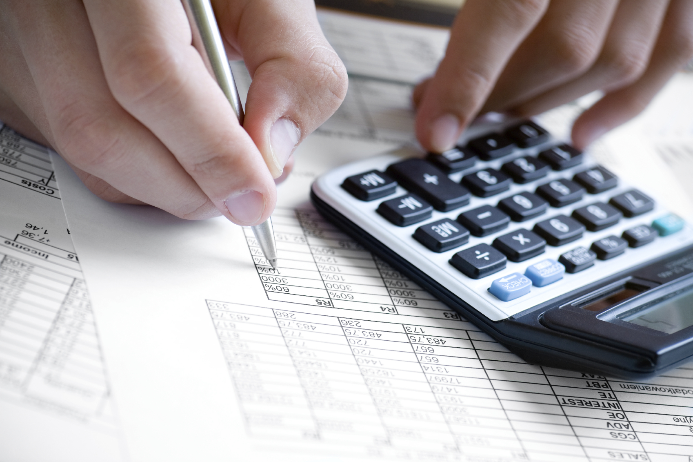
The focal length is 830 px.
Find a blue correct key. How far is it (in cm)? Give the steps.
Position in the image: (511, 286)
Opposite edges: (488, 291), (531, 282)
Apparent size = sqrt((531 - 488)^2 + (291 - 282)^2) = 44 px
Real size: about 1.0 cm
Distance from the camera = focal length * real size / apparent size = 830 * 1.0 / 44 = 18.9 cm
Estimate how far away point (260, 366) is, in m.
0.170
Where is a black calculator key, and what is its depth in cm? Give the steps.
Position in the image: (429, 184)
Opposite edges: (392, 164), (466, 204)
Apparent size = sqrt((466 - 392)^2 + (204 - 164)^2) = 84 px
Real size: about 2.3 cm
Distance from the camera = focal length * real size / apparent size = 830 * 2.3 / 84 = 22.7 cm
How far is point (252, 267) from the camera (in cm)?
19.4
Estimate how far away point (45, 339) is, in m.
0.163
